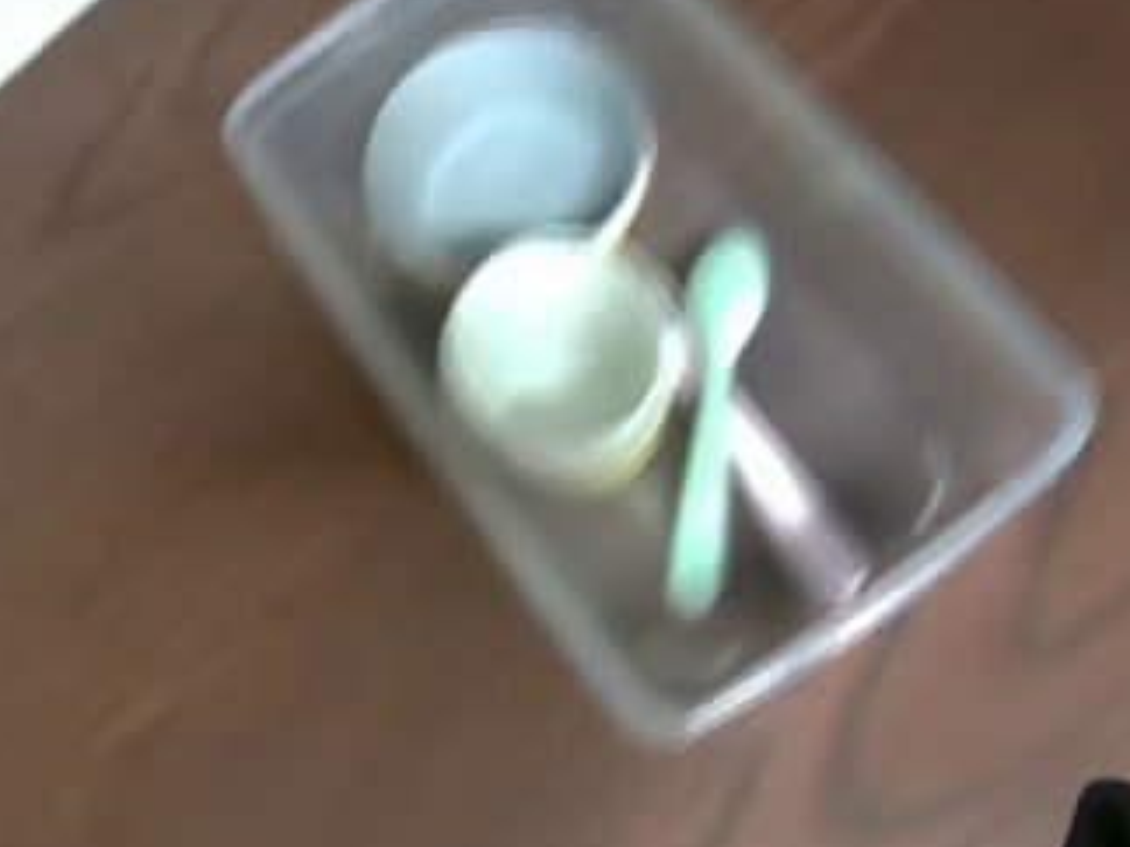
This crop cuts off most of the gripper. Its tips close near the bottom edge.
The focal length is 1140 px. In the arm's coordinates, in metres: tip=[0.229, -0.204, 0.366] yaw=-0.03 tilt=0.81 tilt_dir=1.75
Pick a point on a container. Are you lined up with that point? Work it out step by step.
Container: pixel (921, 390)
Spot straight below the gripper: (688, 836)
Offset right in the picture ≈ 0.106 m
Offset up in the picture ≈ 0.179 m
Picture right, in the arm's axes = (cos(yaw), sin(yaw)) = (cos(-0.03), sin(-0.03)) = (1.000, -0.030)
Picture up, in the arm's axes = (-sin(yaw), cos(yaw)) = (0.030, 1.000)
Move = offset right * picture right + offset up * picture up = 0.106 * (1.000, -0.030) + 0.179 * (0.030, 1.000) = (0.111, 0.176) m
New position = tip + move = (0.229, -0.204) + (0.111, 0.176) = (0.340, -0.028) m
Distance to move = sqrt(0.111^2 + 0.176^2) = 0.208 m
Lined up (within 0.02 m)? 0.208 >= 0.02, so no
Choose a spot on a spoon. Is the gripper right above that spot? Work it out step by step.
Spoon: pixel (725, 292)
Spot straight below the gripper: (688, 836)
Offset right in the picture ≈ 0.026 m
Offset up in the picture ≈ 0.224 m
Picture right, in the arm's axes = (cos(yaw), sin(yaw)) = (cos(-0.03), sin(-0.03)) = (1.000, -0.030)
Picture up, in the arm's axes = (-sin(yaw), cos(yaw)) = (0.030, 1.000)
Move = offset right * picture right + offset up * picture up = 0.026 * (1.000, -0.030) + 0.224 * (0.030, 1.000) = (0.033, 0.223) m
New position = tip + move = (0.229, -0.204) + (0.033, 0.223) = (0.262, 0.019) m
Distance to move = sqrt(0.033^2 + 0.223^2) = 0.225 m
Lined up (within 0.02 m)? 0.225 >= 0.02, so no
